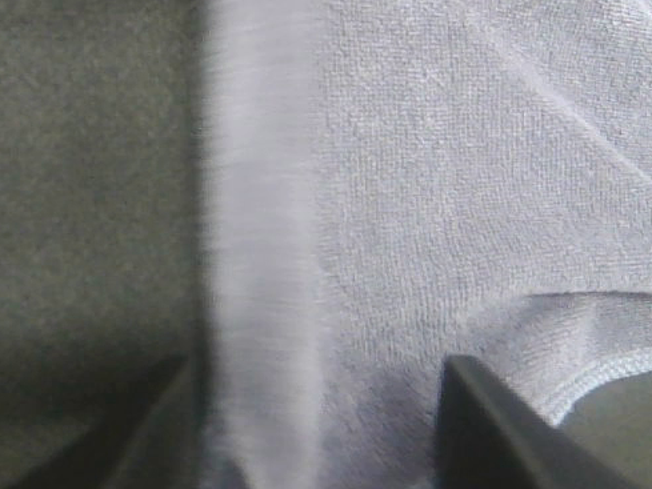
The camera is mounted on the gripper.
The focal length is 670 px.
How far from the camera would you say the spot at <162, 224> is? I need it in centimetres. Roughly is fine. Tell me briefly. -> The spot at <162, 224> has a depth from the camera of 13 centimetres.
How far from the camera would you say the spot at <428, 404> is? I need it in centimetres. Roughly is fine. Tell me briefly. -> The spot at <428, 404> has a depth from the camera of 16 centimetres.
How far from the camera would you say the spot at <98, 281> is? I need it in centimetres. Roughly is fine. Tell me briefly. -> The spot at <98, 281> has a depth from the camera of 13 centimetres.
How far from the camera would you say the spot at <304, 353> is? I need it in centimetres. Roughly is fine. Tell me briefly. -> The spot at <304, 353> has a depth from the camera of 15 centimetres.
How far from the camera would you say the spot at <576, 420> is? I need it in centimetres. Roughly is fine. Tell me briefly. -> The spot at <576, 420> has a depth from the camera of 19 centimetres.
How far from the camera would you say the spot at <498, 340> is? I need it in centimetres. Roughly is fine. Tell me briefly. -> The spot at <498, 340> has a depth from the camera of 17 centimetres.
